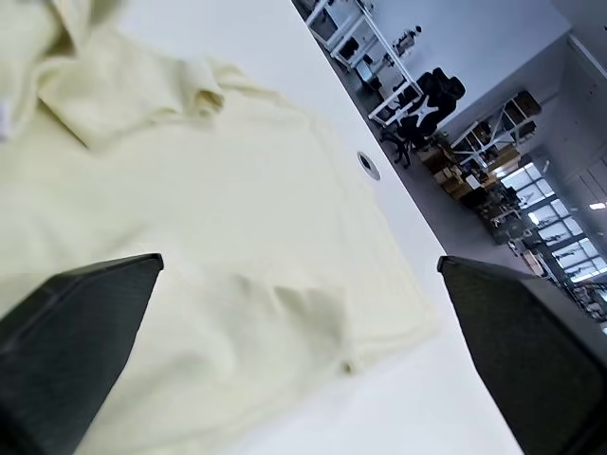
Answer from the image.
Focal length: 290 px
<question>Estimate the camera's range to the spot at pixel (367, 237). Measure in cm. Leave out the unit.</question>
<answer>33.5</answer>
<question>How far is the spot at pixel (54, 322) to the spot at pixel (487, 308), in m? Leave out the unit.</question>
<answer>0.096</answer>
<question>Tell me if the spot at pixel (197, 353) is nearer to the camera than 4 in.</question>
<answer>No</answer>
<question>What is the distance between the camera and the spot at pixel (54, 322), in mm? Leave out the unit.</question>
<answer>53</answer>
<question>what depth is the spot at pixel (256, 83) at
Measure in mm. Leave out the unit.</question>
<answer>335</answer>
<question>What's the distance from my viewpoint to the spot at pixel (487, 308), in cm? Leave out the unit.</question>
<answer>7.4</answer>
